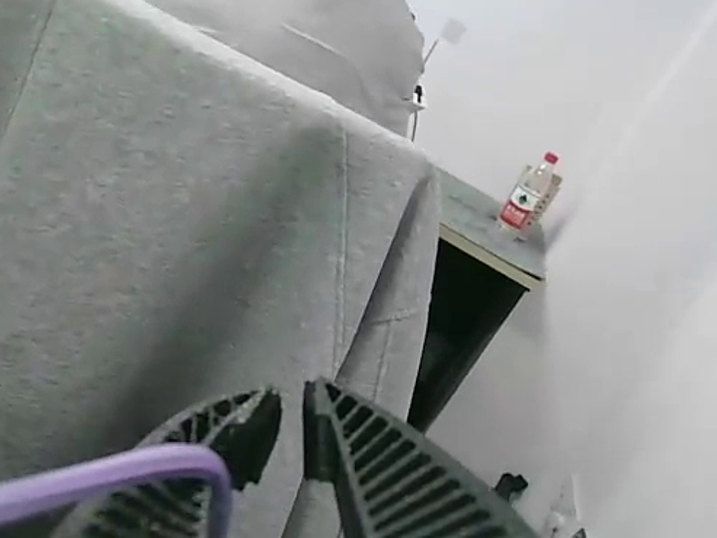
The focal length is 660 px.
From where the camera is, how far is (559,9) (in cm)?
144.6

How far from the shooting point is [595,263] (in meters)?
1.467

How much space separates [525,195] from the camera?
1.509 metres

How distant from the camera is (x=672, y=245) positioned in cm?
122.2

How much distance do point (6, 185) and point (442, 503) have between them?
37.0 cm

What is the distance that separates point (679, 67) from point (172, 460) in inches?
59.09

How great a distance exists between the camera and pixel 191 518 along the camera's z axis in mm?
93

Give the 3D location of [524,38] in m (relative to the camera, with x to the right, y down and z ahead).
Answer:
(0.369, -0.514, 1.483)

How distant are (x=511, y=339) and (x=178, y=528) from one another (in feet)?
5.259

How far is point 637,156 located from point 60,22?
1.312m

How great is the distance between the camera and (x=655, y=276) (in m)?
1.210

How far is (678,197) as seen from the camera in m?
1.307

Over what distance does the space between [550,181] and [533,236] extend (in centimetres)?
14.3

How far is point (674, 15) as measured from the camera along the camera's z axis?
1.354 meters

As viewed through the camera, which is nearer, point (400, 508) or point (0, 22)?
point (400, 508)

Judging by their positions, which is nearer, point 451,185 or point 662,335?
point 662,335

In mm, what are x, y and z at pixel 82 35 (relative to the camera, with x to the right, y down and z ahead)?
(-152, -128, 360)

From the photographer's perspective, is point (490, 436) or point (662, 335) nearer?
point (662, 335)

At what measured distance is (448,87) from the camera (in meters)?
1.566

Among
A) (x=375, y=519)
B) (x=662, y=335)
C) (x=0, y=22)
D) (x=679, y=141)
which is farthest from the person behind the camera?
(x=679, y=141)

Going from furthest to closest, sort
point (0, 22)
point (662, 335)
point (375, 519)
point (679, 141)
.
point (679, 141) → point (662, 335) → point (0, 22) → point (375, 519)

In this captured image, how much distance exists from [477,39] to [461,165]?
0.284 metres

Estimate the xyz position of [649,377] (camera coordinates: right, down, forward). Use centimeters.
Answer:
(46.1, 17.2, 105.1)
